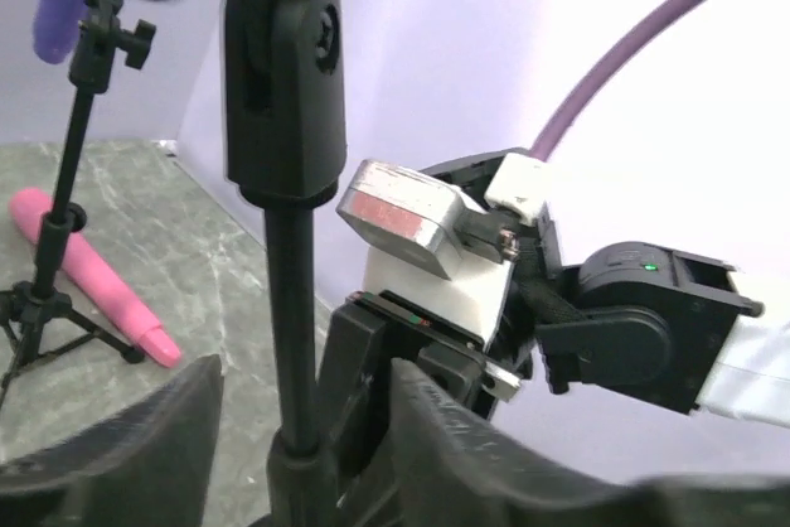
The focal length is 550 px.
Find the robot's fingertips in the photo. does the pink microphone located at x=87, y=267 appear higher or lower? higher
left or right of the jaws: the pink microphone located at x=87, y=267 left
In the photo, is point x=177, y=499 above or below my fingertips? below
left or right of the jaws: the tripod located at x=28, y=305 left
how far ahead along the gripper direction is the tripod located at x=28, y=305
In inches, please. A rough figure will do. 6 in
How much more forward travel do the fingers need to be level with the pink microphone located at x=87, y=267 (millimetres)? 271 mm
